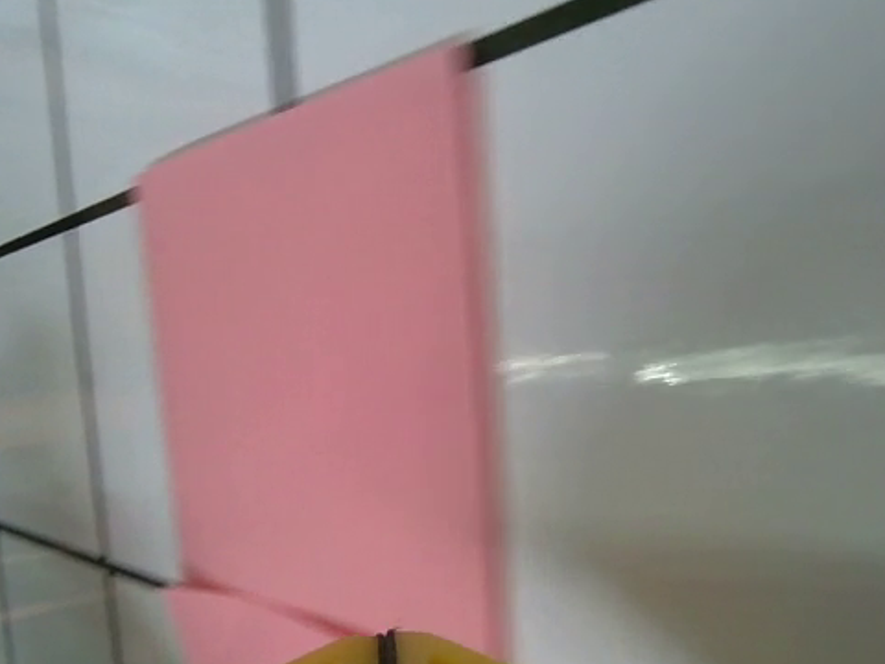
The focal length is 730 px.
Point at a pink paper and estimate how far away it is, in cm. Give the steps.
Pixel: (314, 238)
Edge pixels: (305, 101), (337, 624)
Apparent span = √((337 − 305)² + (624 − 101)²) = 524 px
True span ≈ 9.9 cm
Depth = focal length × true span / apparent span = 730 × 9.9 / 524 = 13.8 cm
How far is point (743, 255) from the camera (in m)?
0.083
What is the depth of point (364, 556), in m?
0.135
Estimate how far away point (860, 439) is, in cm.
7.8
